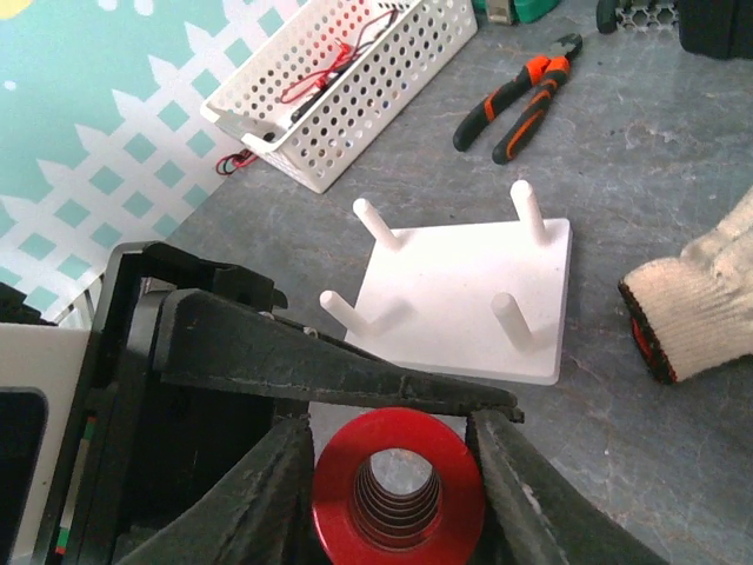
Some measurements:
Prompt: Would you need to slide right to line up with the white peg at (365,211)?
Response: No

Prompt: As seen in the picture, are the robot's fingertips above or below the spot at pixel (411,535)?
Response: Above

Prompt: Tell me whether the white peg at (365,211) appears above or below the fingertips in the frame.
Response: Above

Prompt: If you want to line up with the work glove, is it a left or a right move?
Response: Right

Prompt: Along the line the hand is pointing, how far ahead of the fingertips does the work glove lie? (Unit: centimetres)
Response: ~15.2 centimetres

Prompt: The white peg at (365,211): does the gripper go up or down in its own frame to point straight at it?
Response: Down

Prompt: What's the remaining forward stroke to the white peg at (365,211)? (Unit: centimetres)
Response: ~25.6 centimetres

